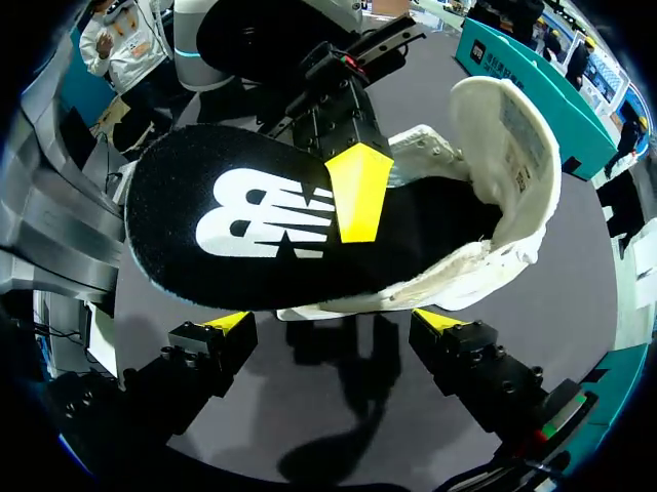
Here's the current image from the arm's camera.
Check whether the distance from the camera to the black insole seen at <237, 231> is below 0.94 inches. No.
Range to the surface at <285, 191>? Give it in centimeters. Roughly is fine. Roughly 7 centimeters.
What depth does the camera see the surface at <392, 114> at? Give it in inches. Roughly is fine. It's roughly 10 inches from the lens.
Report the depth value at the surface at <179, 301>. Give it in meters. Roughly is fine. Looks like 0.19 meters.
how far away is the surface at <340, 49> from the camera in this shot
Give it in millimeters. Approximately 86 millimeters.
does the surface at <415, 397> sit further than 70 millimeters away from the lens Yes.
